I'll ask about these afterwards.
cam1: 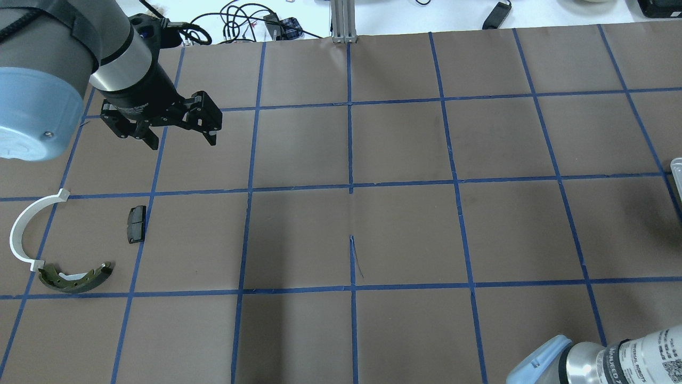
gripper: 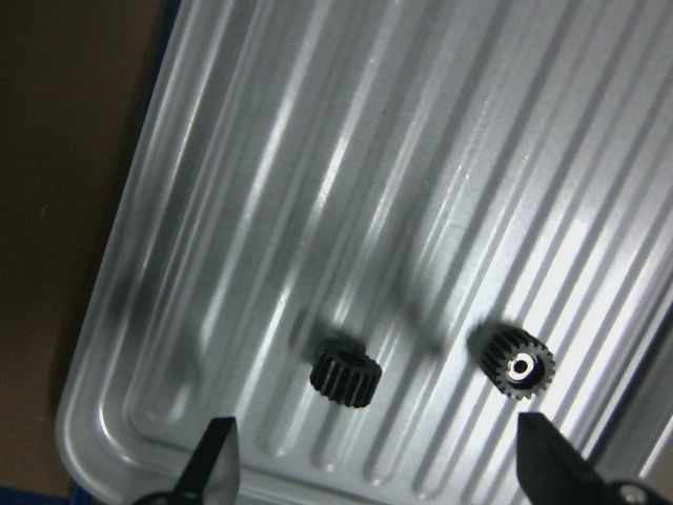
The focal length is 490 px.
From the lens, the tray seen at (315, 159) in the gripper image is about 15.2 centimeters away.
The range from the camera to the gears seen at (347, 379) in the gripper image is 14.9 centimeters.
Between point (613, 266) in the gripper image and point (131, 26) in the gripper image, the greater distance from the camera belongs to point (613, 266) in the gripper image.
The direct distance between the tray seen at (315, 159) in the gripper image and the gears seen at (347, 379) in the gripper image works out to 6.8 centimeters.
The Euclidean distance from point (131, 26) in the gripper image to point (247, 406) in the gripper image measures 12.4 centimeters.
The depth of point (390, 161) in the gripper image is 15.4 centimeters.
